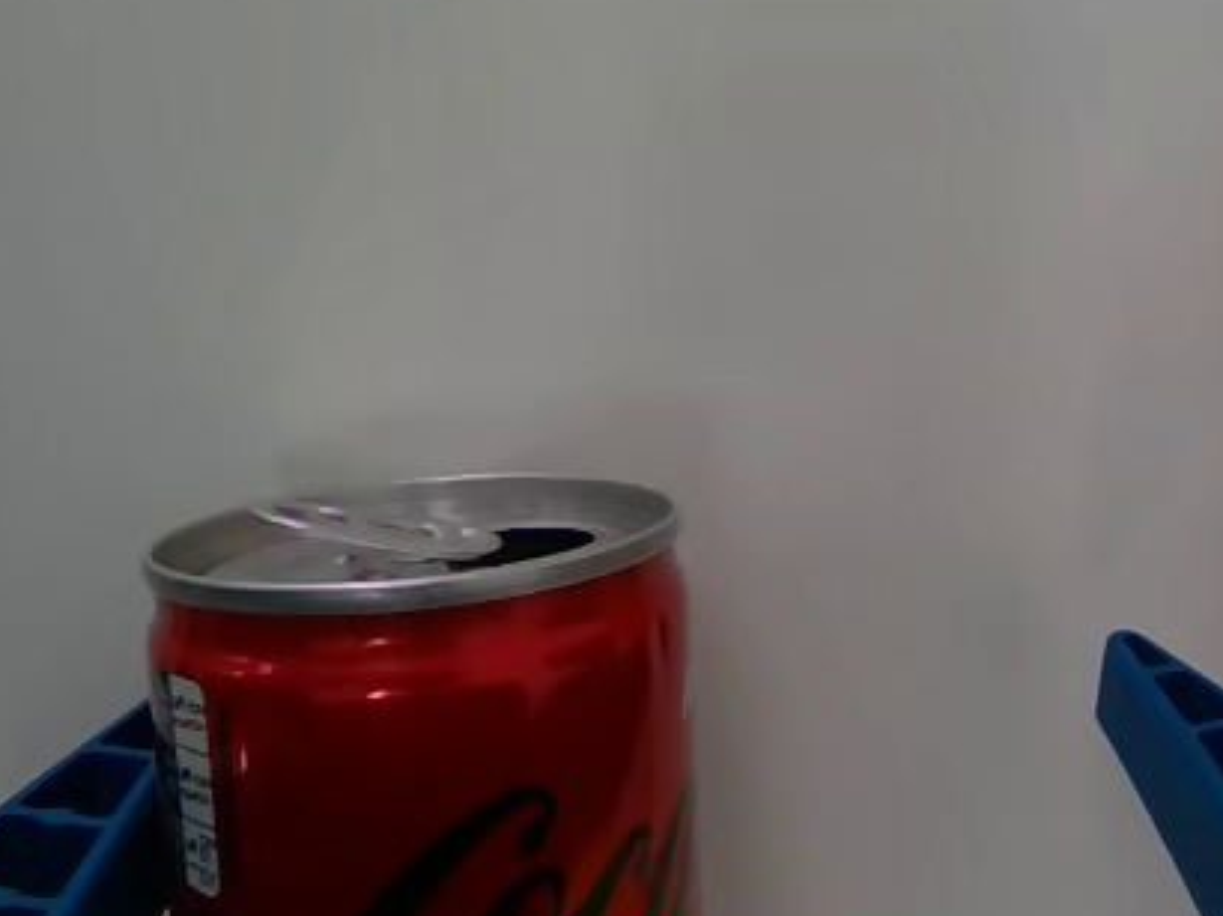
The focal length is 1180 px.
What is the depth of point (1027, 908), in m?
0.157
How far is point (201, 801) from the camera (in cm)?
9.7
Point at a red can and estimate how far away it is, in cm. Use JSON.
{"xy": [436, 905], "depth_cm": 9.4}
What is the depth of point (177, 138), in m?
0.143
